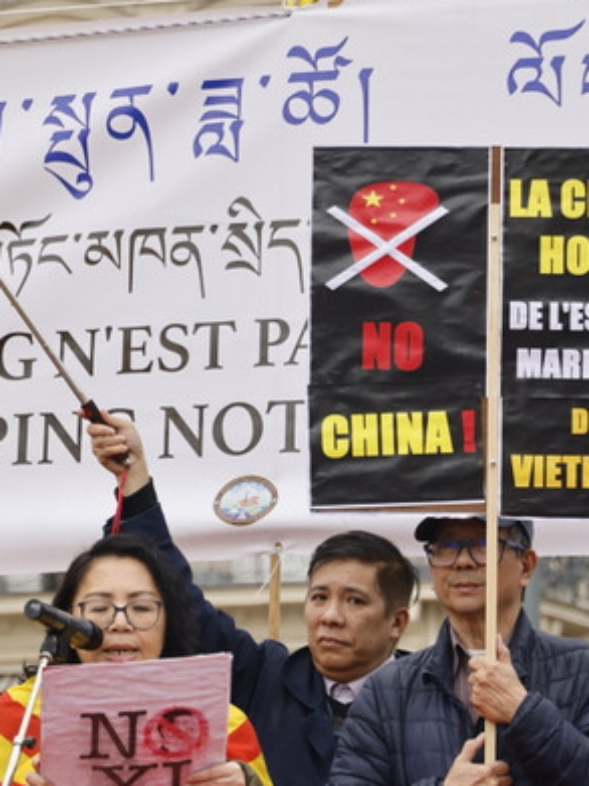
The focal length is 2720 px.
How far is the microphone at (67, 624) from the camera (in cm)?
551.2
